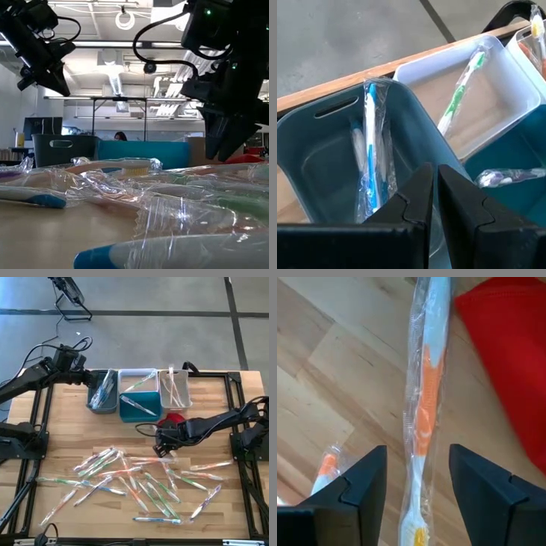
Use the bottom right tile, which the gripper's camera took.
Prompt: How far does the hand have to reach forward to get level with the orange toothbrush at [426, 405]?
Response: 1.3 in

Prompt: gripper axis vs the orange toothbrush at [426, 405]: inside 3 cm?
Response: yes

